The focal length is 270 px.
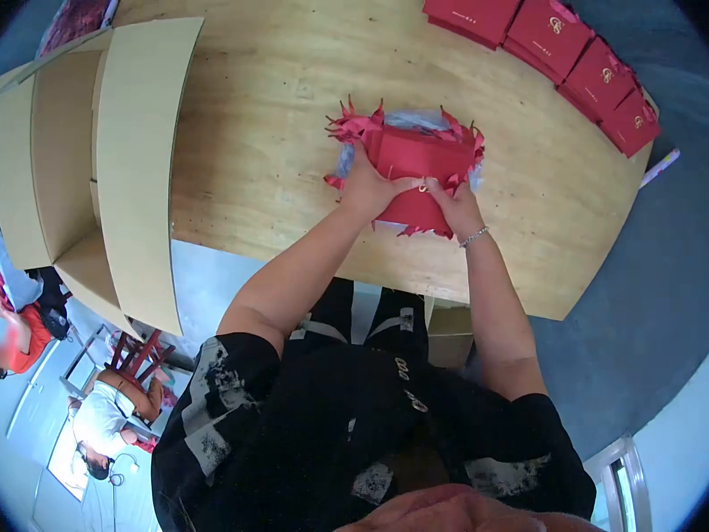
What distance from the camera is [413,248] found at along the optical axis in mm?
629

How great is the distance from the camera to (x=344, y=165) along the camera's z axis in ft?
1.573

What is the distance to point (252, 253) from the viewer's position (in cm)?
63.7

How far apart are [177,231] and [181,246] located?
760 mm

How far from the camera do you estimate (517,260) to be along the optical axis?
24.21 inches

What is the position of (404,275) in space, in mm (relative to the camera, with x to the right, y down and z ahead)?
(125, 25, 672)

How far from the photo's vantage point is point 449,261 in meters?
0.633

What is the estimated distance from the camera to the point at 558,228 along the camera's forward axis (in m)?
0.555

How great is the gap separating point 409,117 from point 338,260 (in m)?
0.283

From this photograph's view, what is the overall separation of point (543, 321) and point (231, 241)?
103.1 cm

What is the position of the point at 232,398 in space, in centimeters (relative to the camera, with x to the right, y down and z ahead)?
(-9.8, 10.6, 18.5)

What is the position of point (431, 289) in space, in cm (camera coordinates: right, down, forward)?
(19.8, 6.1, 68.7)

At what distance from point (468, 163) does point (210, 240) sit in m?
0.608

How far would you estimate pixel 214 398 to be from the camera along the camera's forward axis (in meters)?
0.180

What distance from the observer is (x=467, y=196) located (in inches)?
15.91

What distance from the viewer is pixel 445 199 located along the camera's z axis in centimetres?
40.1
